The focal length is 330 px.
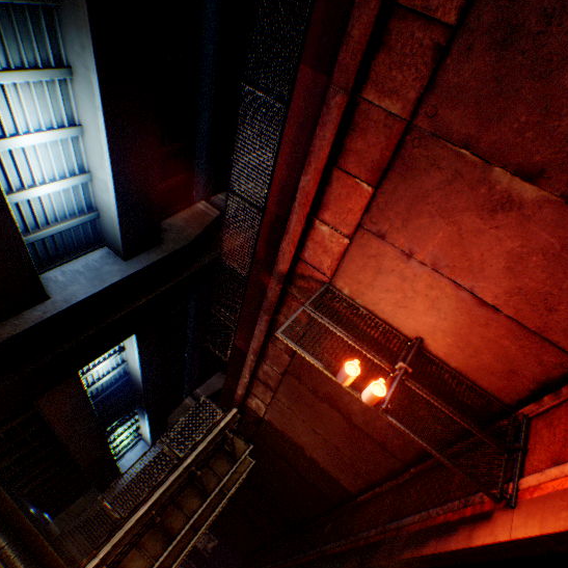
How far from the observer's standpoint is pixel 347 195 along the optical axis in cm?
663

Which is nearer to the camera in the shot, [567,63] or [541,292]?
[567,63]

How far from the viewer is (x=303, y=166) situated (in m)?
7.13

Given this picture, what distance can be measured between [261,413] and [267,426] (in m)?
0.80

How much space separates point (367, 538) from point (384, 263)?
8.29 m

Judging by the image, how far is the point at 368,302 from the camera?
25.0 feet

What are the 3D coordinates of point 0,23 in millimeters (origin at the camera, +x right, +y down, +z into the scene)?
(-7272, -6655, 8990)

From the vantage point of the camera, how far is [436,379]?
6.83 metres

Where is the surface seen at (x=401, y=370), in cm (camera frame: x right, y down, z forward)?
(233, 172, 647)

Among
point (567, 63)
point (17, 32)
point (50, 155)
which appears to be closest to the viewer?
point (567, 63)

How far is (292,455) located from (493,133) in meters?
13.5

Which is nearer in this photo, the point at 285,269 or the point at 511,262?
the point at 511,262

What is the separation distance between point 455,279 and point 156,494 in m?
12.1

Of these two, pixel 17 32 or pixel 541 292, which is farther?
pixel 17 32

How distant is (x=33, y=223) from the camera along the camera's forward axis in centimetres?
1263

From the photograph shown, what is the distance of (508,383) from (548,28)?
18.9 feet

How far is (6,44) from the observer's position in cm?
930

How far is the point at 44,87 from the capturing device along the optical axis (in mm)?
10572

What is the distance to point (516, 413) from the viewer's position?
21.5ft

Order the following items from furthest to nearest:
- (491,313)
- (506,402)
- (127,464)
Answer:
(127,464), (506,402), (491,313)

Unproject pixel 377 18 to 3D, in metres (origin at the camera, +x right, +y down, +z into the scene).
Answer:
(1.34, -3.77, 4.94)

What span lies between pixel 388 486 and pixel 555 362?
23.4 feet

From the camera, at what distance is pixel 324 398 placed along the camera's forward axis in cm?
1050
